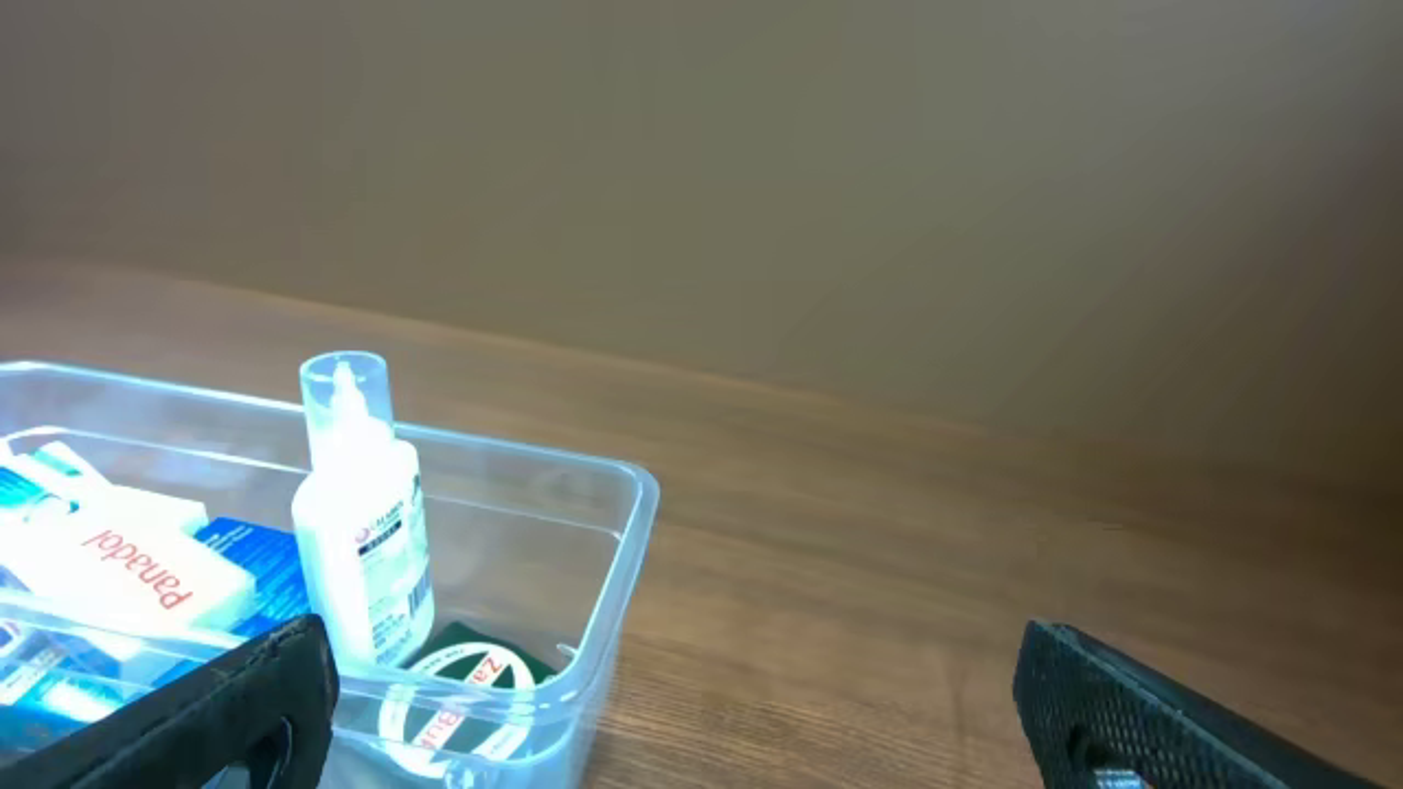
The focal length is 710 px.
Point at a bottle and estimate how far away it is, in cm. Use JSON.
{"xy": [358, 502], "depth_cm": 26.4}
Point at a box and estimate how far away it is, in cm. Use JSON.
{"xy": [538, 511], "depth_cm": 31.8}
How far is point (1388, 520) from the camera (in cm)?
52.0
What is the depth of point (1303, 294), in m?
0.500
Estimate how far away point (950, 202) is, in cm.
52.3
